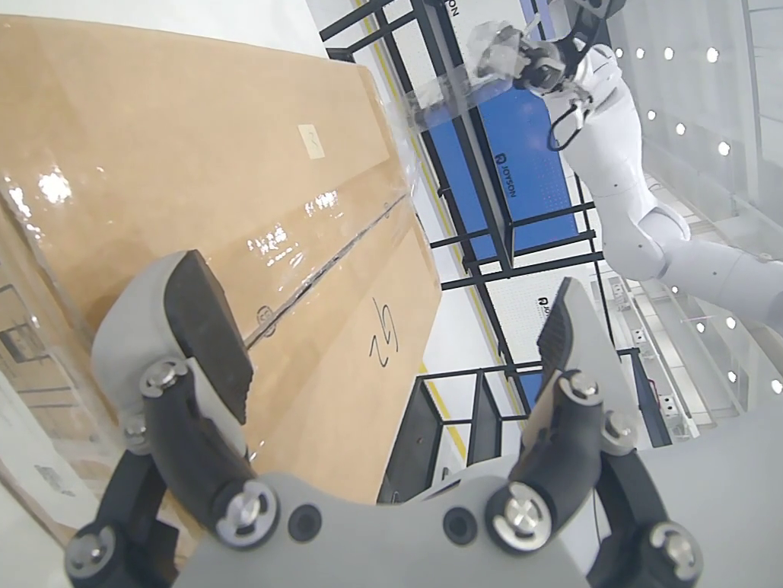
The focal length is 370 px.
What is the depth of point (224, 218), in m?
0.140
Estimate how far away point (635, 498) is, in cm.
7.1
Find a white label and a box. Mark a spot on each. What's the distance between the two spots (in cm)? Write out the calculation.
White label: pixel (308, 130), depth ≈ 21.2 cm
Box: pixel (78, 152), depth ≈ 9.3 cm
Offset in the image plane ≈ 6.2 cm
Depth offset = 21.2 - 9.3 = 11.9 cm
Total distance = √(offset in the image plane² + depth offset²) = √(6.2² + 11.9²) = 13.4 cm
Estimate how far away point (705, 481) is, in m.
0.332
